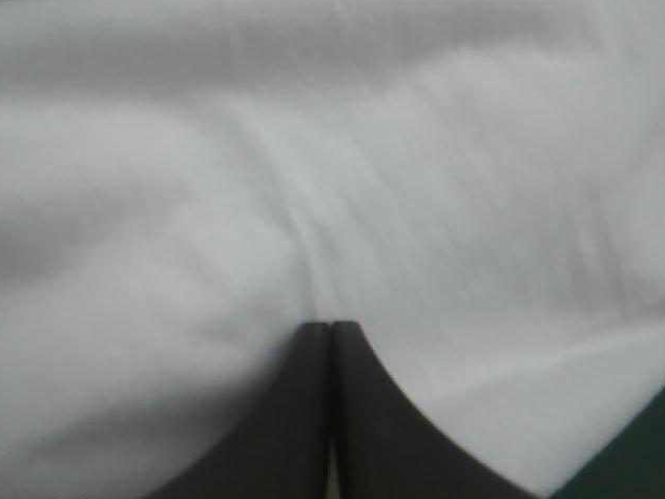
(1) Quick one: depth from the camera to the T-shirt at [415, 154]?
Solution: 14cm
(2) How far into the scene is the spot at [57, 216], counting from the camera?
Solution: 10cm
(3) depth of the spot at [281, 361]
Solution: 12cm
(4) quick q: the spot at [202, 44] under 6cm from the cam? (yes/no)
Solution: No
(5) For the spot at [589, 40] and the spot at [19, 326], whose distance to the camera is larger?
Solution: The spot at [589, 40]
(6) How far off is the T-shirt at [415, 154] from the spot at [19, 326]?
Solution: 10cm
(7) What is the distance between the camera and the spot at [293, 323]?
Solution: 12cm
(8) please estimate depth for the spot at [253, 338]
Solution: 12cm
